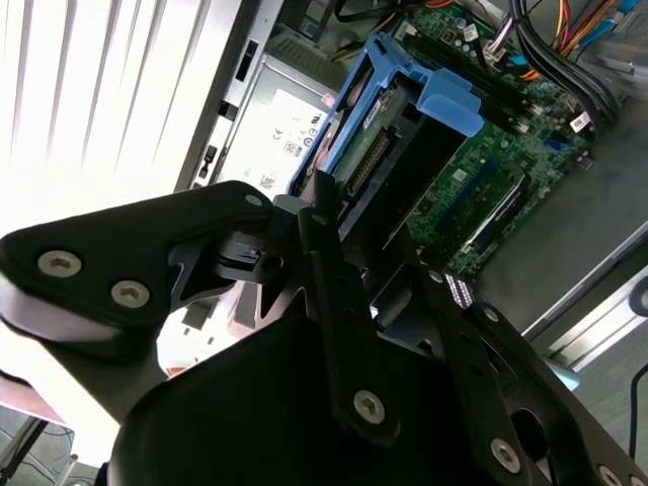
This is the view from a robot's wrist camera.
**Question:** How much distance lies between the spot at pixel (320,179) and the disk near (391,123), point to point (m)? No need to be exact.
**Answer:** 0.04 m

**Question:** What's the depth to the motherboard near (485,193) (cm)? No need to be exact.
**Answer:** 42 cm

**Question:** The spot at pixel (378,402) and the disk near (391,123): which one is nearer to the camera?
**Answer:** the spot at pixel (378,402)

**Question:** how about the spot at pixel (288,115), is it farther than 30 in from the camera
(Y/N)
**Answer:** N

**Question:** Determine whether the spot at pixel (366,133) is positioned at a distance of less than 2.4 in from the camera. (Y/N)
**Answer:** N

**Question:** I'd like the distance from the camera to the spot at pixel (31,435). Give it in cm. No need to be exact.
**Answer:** 114 cm

